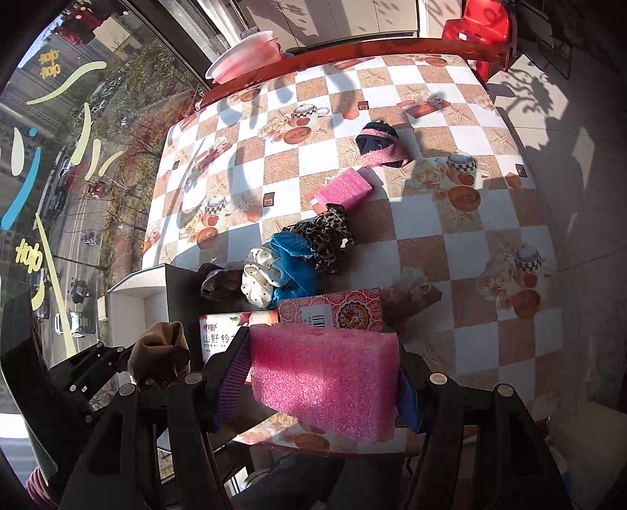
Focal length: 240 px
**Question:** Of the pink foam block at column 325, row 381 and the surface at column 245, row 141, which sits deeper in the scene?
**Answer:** The surface at column 245, row 141

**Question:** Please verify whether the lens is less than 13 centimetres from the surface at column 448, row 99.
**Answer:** No

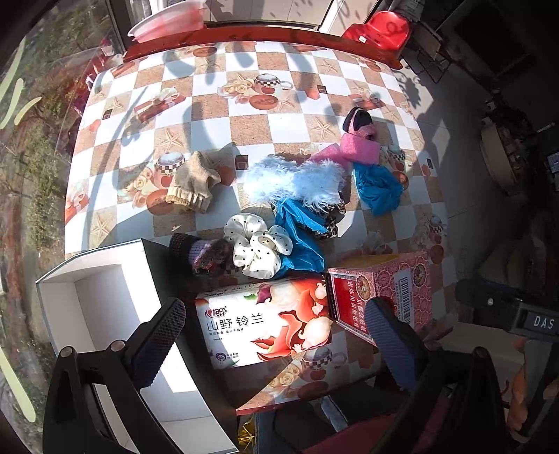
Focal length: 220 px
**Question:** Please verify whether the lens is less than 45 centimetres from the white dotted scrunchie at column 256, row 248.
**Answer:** Yes

